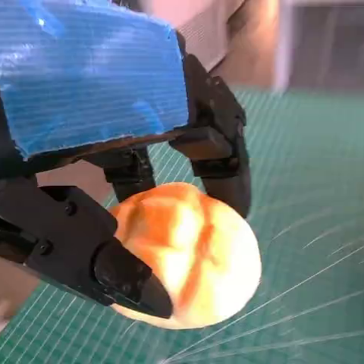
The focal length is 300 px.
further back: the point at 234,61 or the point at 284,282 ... The point at 234,61
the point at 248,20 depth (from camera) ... 2.015 meters
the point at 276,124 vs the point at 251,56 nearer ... The point at 276,124
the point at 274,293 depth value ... 0.213 meters
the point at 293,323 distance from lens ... 0.196 meters
